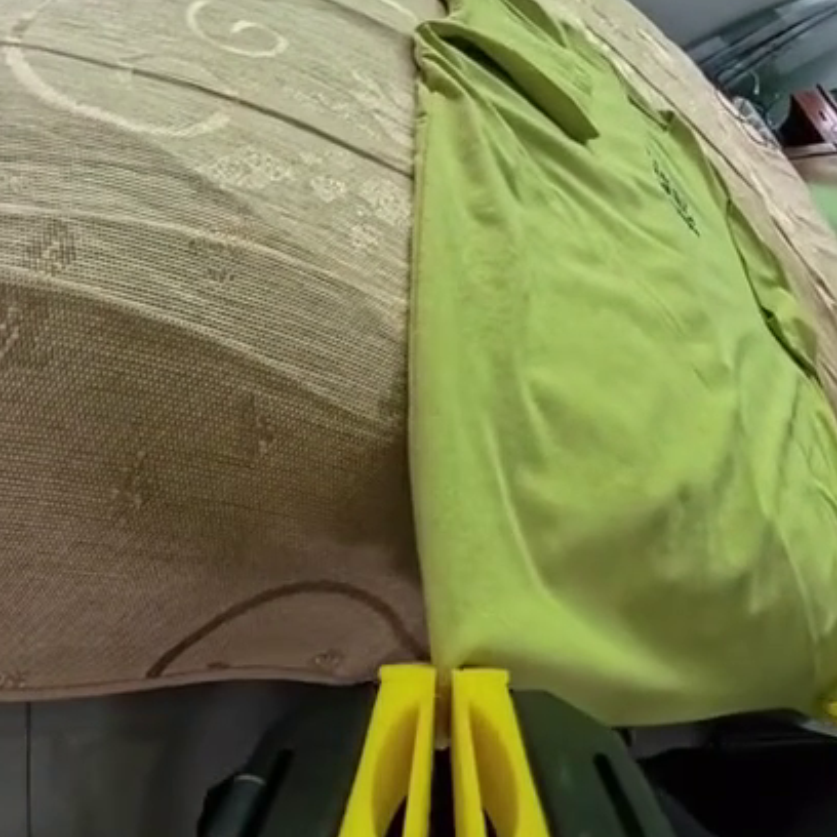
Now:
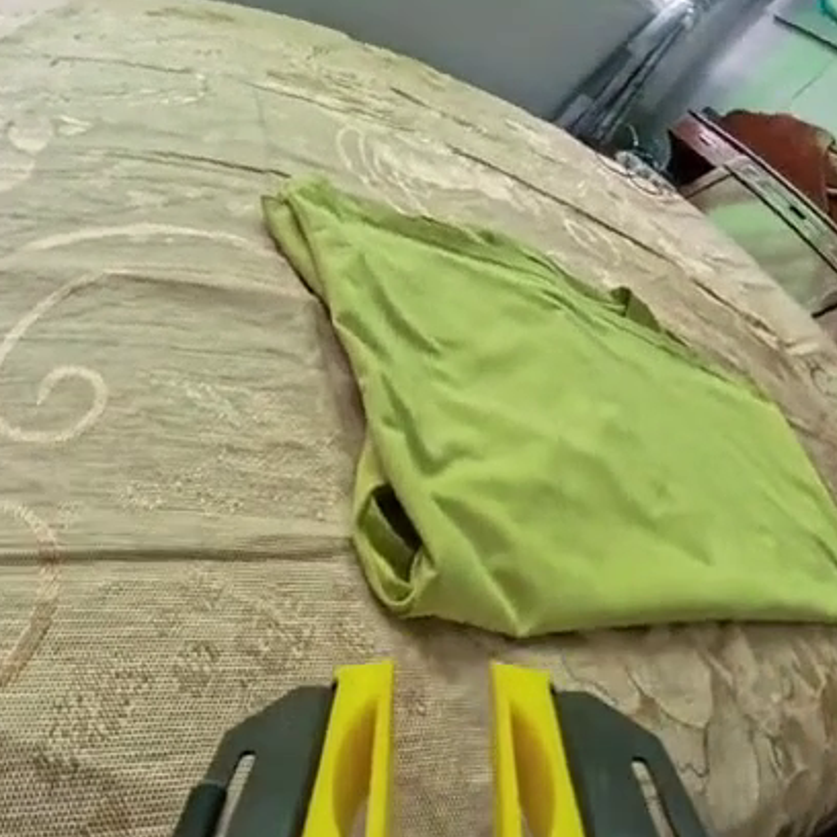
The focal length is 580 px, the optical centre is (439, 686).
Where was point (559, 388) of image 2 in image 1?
[634, 204]
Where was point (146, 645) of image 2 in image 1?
[288, 169]
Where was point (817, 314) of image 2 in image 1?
out of view
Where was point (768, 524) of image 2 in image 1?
[783, 398]
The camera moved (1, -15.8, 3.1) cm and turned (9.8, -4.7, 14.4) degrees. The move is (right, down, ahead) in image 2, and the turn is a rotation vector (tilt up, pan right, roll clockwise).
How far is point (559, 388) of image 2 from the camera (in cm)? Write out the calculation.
Match in image 1: (634, 204)
Lens distortion: too large to triangulate
Estimated depth ≈ 43.6 cm
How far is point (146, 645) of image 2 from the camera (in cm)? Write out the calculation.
Match in image 1: (288, 169)
Lens distortion: too large to triangulate
Estimated depth ≈ 20.5 cm
